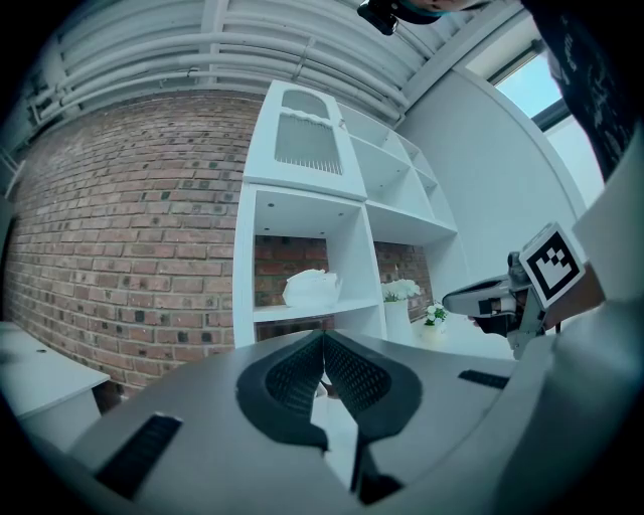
[request] What's the depth to the spot at (187, 313), in mm? Tell me briefly.
[reply] Looks like 382 mm.
[request] Say which is more distant from the camera: the spot at (455, 305) or the spot at (336, 159). Answer in a sentence.
[reply] It's the spot at (336, 159).
[request] What distance is the spot at (450, 260) from the camera at, in mm? Tell me briefly.
[reply] 703 mm, roughly.
[request] Would the spot at (210, 345) be farther from the viewpoint than the spot at (195, 212)? True or false?
[reply] False.
[request] Estimate the camera's range to the spot at (331, 245). [mm] Tell me briefly.
[reply] 518 mm from the camera.
